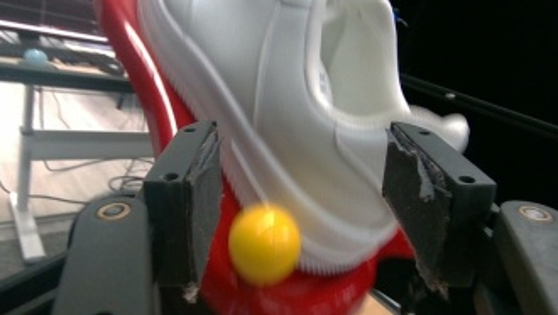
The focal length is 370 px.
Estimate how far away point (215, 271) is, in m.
0.166
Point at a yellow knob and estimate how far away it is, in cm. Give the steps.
Location: (262, 243)
Edges: (264, 204), (264, 287)
Apparent span = 287 - 204 = 83 px
Real span ~ 3.6 cm
Distance from the camera = focal length * real span / apparent span = 370 * 3.6 / 83 = 16.0 cm
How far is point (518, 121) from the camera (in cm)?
110.1
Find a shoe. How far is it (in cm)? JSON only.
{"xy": [293, 83], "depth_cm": 17.5}
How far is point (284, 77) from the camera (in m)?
0.177
